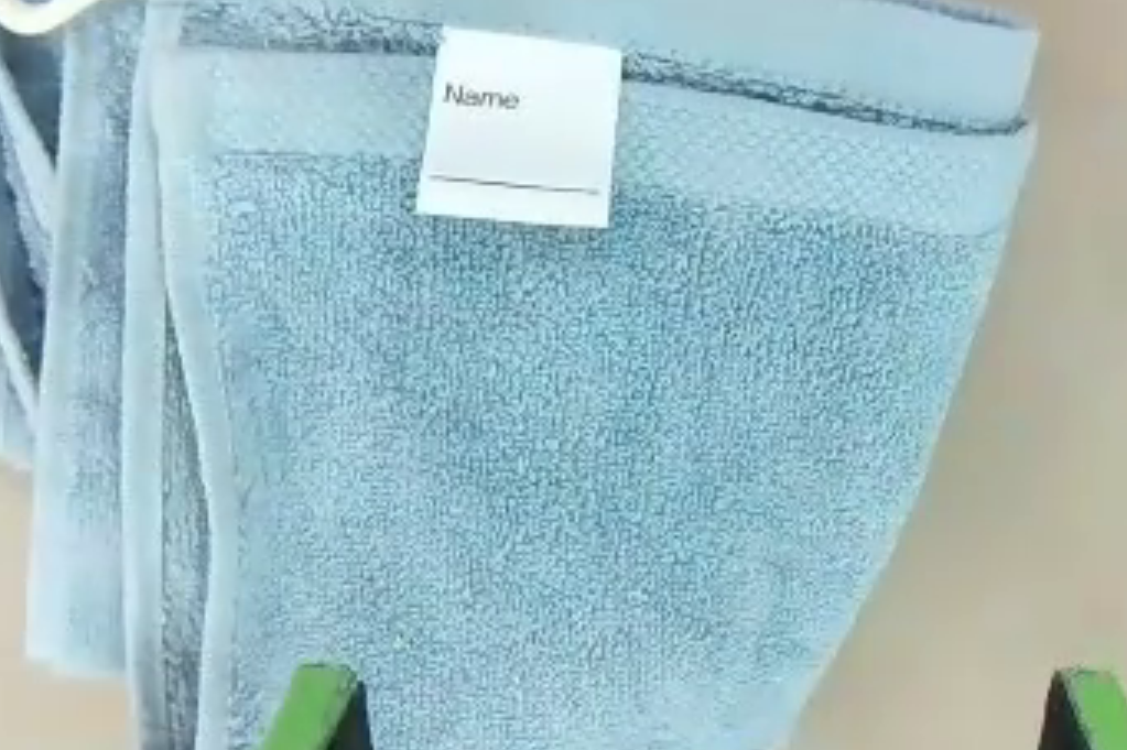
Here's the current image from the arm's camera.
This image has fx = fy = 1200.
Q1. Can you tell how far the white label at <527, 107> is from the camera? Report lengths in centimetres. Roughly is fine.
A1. 20

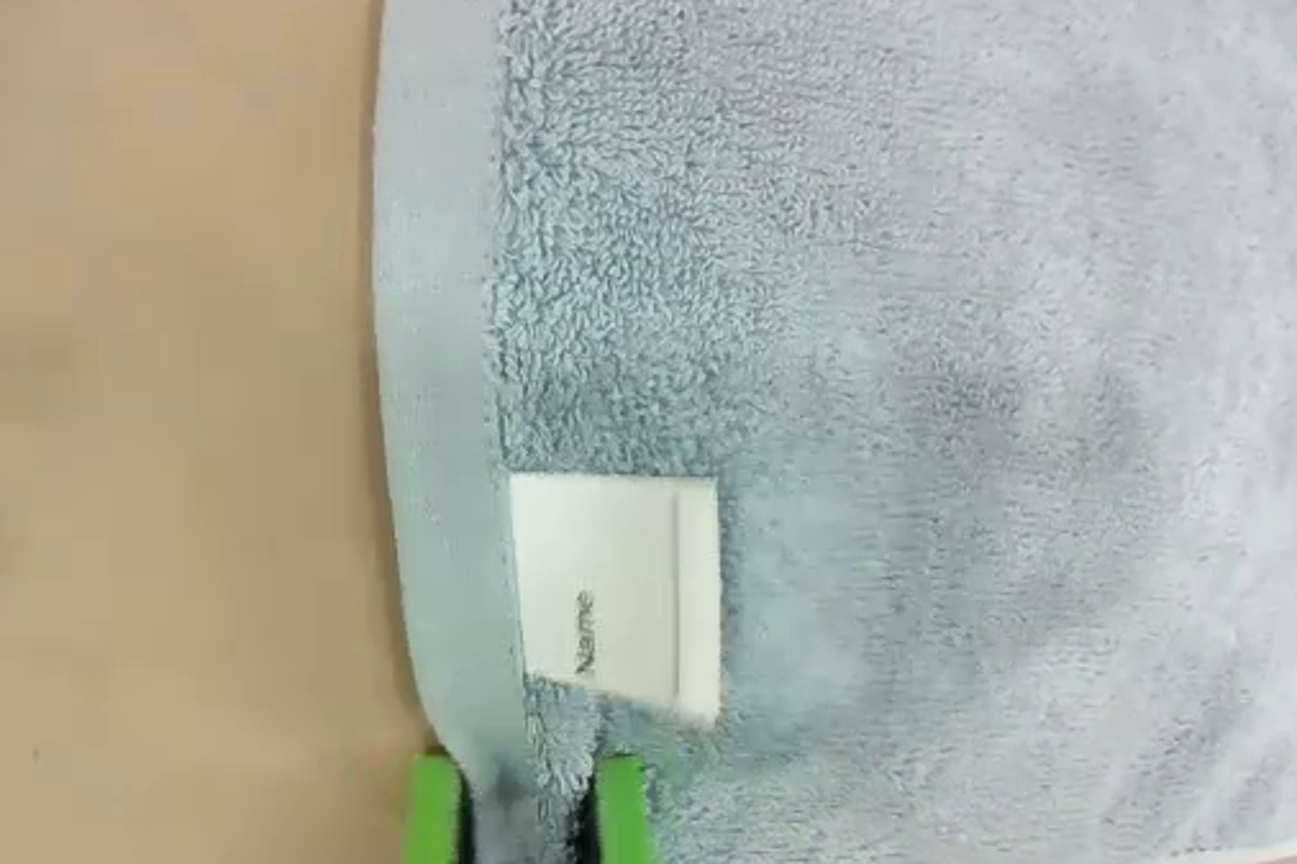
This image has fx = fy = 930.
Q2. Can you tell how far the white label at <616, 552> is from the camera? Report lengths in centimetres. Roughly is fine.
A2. 14

